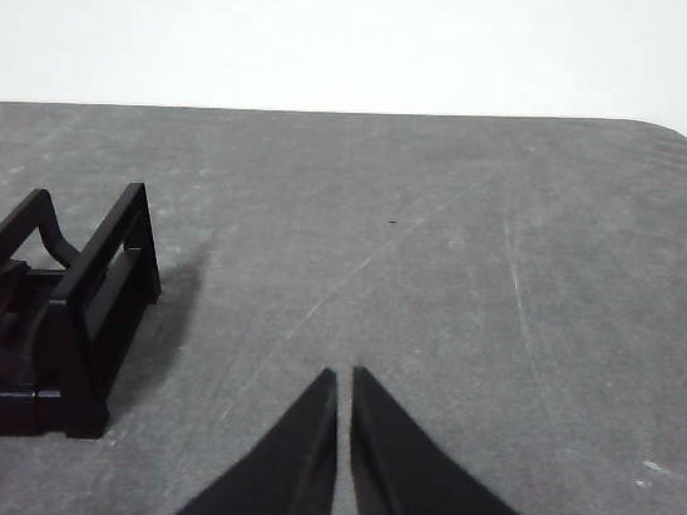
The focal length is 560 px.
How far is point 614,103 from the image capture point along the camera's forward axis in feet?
2.34

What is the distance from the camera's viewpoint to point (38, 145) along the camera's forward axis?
1.864ft

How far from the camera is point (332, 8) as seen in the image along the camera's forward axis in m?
0.65

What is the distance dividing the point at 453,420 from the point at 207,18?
0.55m

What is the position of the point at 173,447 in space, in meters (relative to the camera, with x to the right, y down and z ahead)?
(-0.079, 0.088, 0.263)

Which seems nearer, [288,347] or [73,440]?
[73,440]

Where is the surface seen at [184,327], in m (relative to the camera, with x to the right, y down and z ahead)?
(-0.095, 0.042, 0.338)

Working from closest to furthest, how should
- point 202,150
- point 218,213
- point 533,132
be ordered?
point 218,213
point 202,150
point 533,132

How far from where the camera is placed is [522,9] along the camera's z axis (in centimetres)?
65.2

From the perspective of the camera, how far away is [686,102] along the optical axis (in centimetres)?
71.2

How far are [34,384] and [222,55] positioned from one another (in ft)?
1.66

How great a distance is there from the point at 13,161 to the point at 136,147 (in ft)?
0.36

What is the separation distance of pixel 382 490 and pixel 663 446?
0.833ft

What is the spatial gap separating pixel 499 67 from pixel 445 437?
0.54m

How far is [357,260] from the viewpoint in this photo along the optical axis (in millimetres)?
413

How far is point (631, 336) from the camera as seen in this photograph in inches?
13.77

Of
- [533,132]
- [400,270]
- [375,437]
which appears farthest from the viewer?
[533,132]

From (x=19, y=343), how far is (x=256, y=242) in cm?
18.0

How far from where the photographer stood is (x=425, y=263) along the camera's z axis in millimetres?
413

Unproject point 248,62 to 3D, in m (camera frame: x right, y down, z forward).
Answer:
(-0.113, -0.234, 0.675)

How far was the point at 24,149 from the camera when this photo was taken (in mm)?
560

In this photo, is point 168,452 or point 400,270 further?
point 400,270

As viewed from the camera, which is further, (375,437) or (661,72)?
(661,72)
